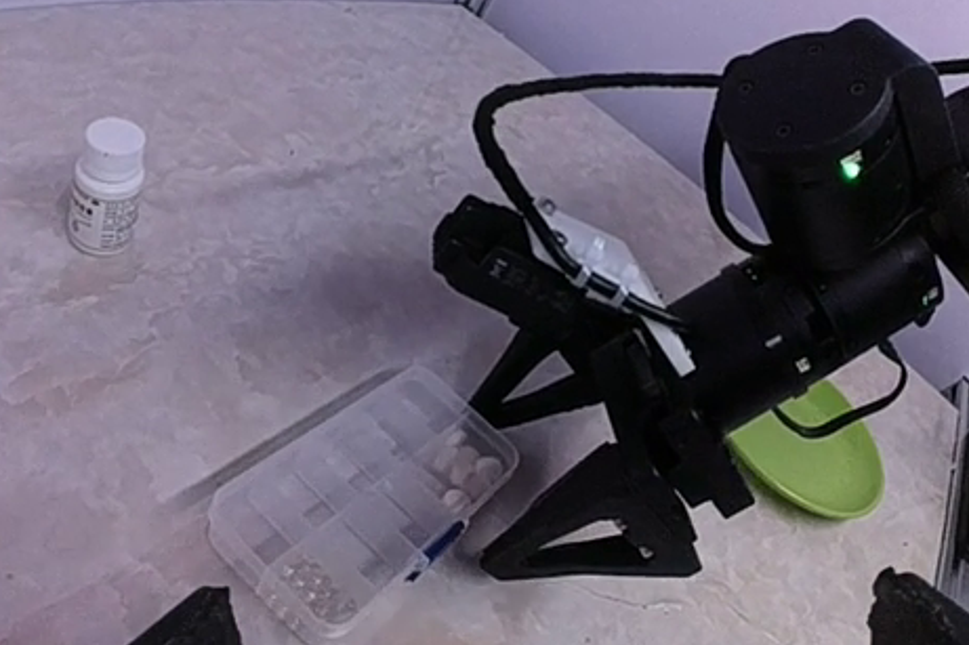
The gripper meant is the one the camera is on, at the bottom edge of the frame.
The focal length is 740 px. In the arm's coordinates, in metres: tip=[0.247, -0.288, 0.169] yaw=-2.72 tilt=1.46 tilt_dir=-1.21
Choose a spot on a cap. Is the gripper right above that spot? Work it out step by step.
Cap: pixel (112, 156)
Spot straight below the gripper: below the image
Gap right in the image ≈ -0.156 m
Gap up in the image ≈ 0.209 m
Image right, in the arm's axes = (cos(yaw), sin(yaw)) = (cos(-2.72), sin(-2.72)) = (-0.912, -0.409)
Image up, in the arm's axes = (-sin(yaw), cos(yaw)) = (0.409, -0.912)
Move = gap right · image right + gap up · image up = -0.156 · (-0.912, -0.409) + 0.209 · (0.409, -0.912) = (0.228, -0.127) m
Goal = tip + move = (0.247, -0.288) + (0.228, -0.127) = (0.475, -0.415) m
Length of the move = √(0.228² + (-0.127)²) = 0.261 m
Lined up (within 0.02 m)? 0.261 ≥ 0.02, so no
